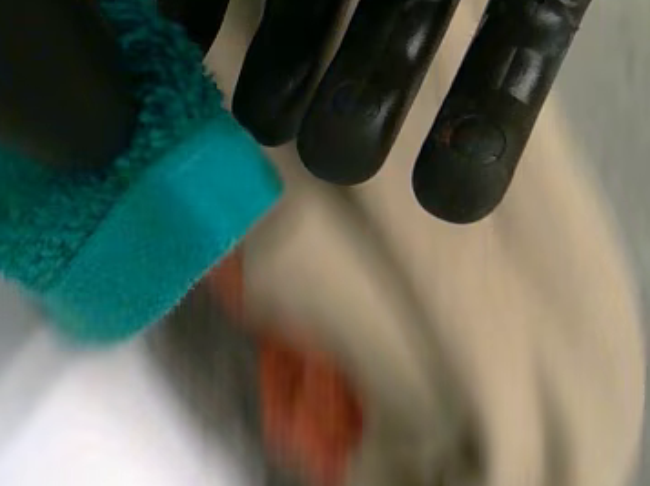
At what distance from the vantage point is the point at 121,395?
0.24 metres

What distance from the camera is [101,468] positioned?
0.23 meters

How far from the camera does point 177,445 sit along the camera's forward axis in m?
0.26

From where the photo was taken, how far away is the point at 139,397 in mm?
250

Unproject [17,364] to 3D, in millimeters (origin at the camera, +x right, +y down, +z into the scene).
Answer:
(-92, 37, 207)

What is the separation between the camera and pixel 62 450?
21.5 centimetres

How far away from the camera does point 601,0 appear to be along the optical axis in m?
0.59

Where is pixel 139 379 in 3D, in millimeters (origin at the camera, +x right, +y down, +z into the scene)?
(-66, 48, 252)

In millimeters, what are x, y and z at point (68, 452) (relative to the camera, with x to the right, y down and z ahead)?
(-79, 65, 217)

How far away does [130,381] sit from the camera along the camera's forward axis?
0.813 ft

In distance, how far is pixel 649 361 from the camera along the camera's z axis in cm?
75.1

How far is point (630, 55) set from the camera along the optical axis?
612 millimetres
